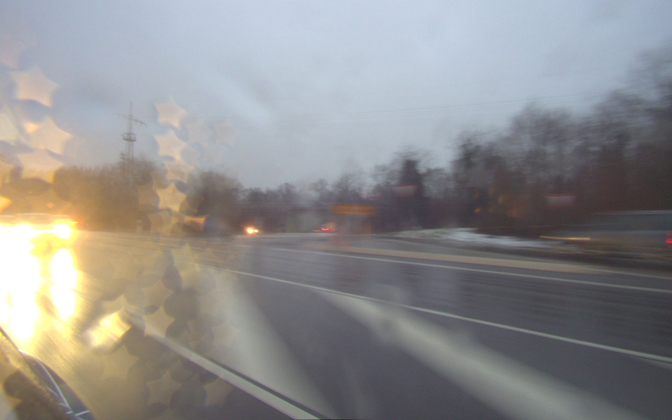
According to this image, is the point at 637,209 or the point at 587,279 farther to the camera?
the point at 637,209

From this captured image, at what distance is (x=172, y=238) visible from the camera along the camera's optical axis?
98.3 feet

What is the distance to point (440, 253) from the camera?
10.6 metres

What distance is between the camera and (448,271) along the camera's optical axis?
388 inches

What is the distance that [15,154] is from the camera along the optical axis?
317 cm

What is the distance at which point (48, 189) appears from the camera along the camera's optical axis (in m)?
59.0

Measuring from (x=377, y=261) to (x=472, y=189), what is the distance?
31647 mm

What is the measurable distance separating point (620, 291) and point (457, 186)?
34.4 m

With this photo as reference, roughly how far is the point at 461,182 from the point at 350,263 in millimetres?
29783

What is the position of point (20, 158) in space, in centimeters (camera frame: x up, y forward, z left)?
(44, 318, 283)

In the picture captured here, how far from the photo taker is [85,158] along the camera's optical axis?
11.6 feet

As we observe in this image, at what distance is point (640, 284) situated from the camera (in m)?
7.24

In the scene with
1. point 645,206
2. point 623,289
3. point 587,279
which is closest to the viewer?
point 623,289

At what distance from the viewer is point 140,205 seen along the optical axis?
43.4 metres

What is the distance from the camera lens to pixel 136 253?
48.1ft

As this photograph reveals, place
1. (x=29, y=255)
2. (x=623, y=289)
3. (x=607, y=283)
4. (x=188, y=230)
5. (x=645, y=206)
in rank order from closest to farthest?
1. (x=623, y=289)
2. (x=607, y=283)
3. (x=29, y=255)
4. (x=645, y=206)
5. (x=188, y=230)

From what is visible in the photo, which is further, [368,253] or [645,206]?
[645,206]

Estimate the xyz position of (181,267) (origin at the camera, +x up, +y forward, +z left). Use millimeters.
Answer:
(-1752, 10782, 4608)

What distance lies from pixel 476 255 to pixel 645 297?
12.6ft

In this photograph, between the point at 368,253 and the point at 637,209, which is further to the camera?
the point at 637,209

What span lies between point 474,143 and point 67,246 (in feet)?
121

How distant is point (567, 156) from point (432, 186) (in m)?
7.07

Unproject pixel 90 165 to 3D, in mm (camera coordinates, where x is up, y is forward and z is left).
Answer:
(416, 3418, 2348)
